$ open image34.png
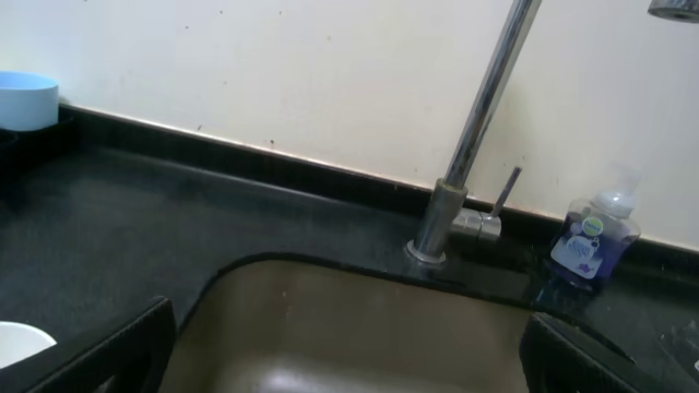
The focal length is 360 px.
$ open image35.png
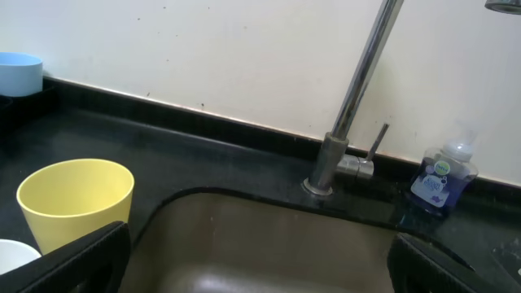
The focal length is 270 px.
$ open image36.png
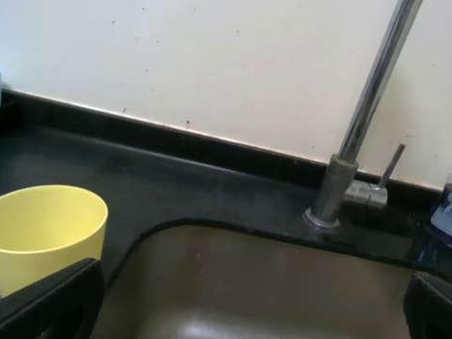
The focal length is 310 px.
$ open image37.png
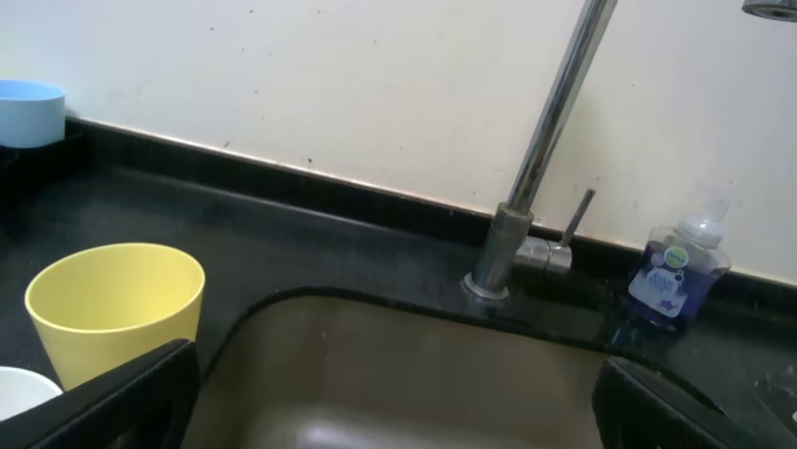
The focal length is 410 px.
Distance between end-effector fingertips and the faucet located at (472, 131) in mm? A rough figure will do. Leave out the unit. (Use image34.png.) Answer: 332
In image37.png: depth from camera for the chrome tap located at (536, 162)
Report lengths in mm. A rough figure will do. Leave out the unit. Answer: 387
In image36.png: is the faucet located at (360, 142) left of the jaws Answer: No
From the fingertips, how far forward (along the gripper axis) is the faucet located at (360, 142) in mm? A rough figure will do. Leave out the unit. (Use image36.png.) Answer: 295
